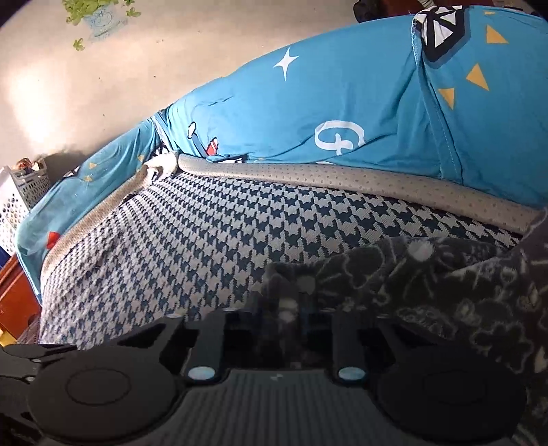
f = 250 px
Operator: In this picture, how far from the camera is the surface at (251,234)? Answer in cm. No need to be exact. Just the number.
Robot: 26
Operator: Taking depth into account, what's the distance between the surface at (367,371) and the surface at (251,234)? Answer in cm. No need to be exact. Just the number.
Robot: 21
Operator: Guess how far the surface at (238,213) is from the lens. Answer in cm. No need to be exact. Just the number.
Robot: 30
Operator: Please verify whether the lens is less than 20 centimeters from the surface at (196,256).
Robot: no
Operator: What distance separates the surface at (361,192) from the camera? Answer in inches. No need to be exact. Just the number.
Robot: 9
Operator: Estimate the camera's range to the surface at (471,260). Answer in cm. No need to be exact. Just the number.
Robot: 11
